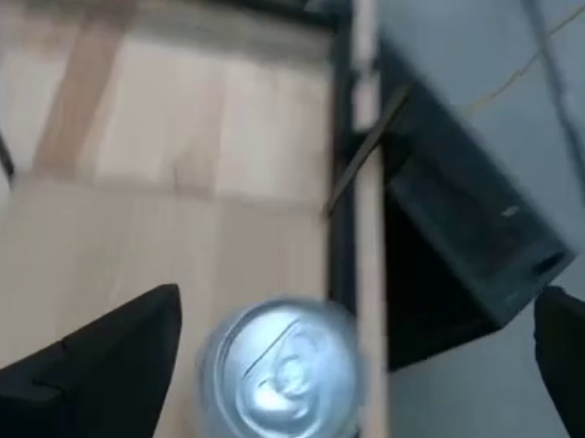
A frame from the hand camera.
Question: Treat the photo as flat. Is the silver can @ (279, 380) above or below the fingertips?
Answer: Below

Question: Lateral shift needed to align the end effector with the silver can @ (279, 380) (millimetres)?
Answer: Left 23mm

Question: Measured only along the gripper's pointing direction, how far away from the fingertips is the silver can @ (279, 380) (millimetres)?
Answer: Approx. 36mm

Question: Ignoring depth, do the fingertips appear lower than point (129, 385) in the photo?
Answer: No

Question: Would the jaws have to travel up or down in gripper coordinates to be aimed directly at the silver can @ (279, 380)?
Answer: Down

